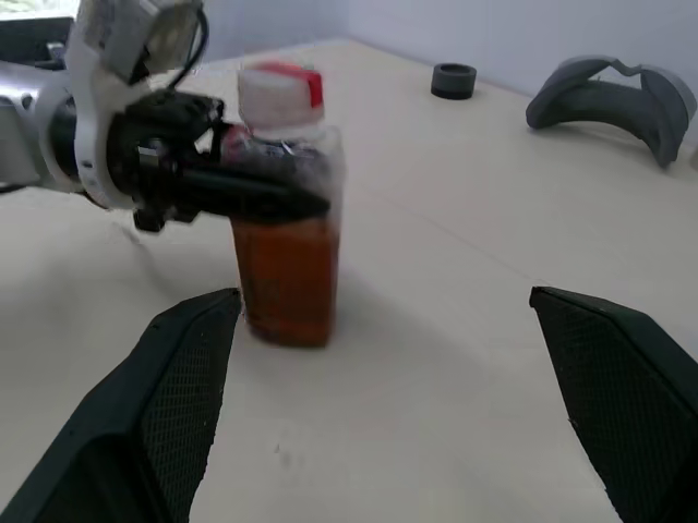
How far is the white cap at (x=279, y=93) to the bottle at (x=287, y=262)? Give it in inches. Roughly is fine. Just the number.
3
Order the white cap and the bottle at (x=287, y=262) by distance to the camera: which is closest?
white cap
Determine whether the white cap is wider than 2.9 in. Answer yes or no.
no
